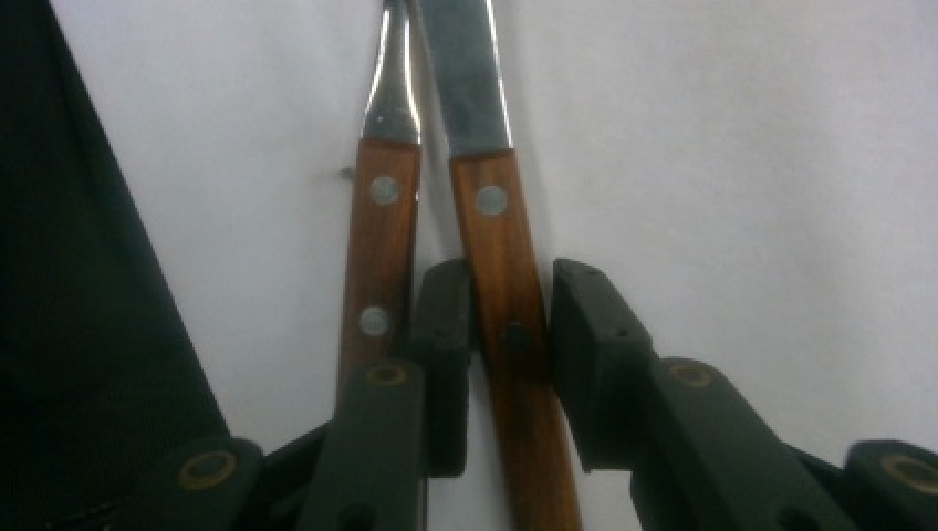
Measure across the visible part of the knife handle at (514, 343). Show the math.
Real size ≈ 1.1 cm
Edges: (484, 349), (545, 338)
Apparent size = √((545 - 484)² + (349 - 338)²) = 62 px
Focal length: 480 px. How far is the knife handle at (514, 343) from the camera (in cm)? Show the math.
Distance from the camera = focal length × real size / apparent size = 480 × 1.1 / 62 = 8.5 cm
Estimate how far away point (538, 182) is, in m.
0.112
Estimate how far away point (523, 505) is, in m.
0.089
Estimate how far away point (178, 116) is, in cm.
10.4
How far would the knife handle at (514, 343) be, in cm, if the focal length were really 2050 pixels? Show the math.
Distance from the camera = focal length × real size / apparent size = 2050 × 1.1 / 62 = 36.4 cm
